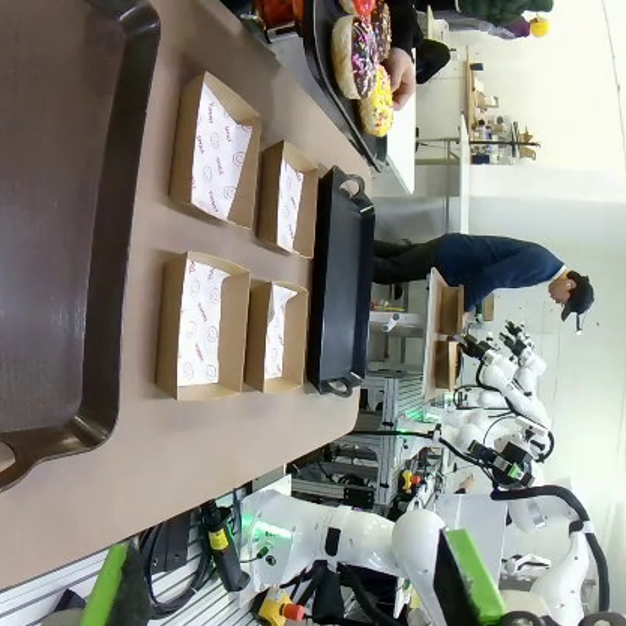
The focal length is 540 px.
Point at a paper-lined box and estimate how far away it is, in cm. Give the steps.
Location: (200, 362)
Endpoints: (196, 399), (208, 256)
Apparent span = √((208 - 196)² + (399 - 256)²) = 144 px
Physical span ≈ 15.8 cm
Distance = focal length × physical span / apparent span = 540 × 15.8 / 144 = 59.2 cm
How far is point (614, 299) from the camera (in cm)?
447.6
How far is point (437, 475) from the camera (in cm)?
331.1
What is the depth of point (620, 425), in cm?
447.0
